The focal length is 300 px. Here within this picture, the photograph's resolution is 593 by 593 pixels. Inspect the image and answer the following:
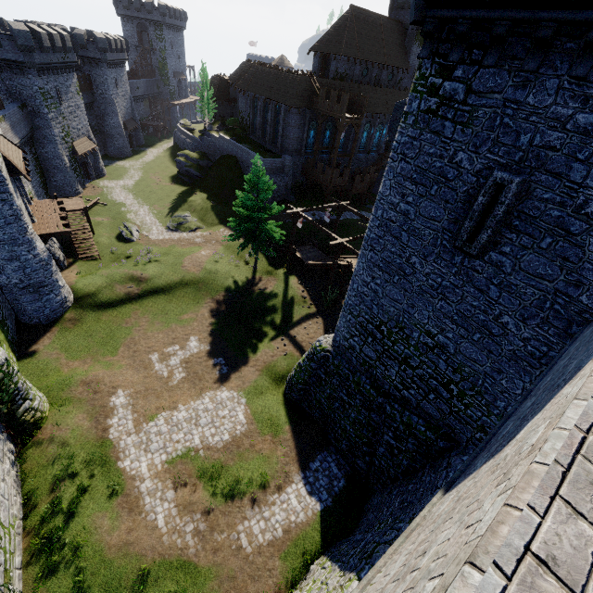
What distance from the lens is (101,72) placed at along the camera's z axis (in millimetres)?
47812

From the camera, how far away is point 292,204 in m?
40.8

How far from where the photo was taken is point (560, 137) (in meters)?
7.00

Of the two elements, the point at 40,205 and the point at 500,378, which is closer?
the point at 500,378

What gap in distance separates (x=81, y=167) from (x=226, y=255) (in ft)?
100

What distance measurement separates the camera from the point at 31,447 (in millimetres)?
15188

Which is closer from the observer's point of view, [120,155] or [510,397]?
[510,397]

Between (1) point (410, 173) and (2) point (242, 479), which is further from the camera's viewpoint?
(2) point (242, 479)

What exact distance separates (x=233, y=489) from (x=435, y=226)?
50.1 feet

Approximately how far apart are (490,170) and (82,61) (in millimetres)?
64080

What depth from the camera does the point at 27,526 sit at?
12.9 metres

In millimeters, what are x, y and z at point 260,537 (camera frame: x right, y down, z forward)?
(-1627, 11009, 13523)

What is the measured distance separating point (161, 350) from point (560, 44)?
79.3ft

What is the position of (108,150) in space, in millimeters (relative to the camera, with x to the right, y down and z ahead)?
(-34152, -26563, 53969)

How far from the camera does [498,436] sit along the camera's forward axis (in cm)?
399

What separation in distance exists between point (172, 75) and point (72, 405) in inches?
3243

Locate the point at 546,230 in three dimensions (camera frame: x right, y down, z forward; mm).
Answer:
(6478, -1719, 7691)

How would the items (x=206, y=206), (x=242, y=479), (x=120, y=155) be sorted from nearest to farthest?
(x=242, y=479) < (x=206, y=206) < (x=120, y=155)

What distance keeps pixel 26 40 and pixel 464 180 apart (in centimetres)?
4485

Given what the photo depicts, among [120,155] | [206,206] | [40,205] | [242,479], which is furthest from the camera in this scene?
[120,155]

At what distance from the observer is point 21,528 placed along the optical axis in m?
12.8

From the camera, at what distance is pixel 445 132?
8.97 m

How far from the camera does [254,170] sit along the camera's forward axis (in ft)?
80.9
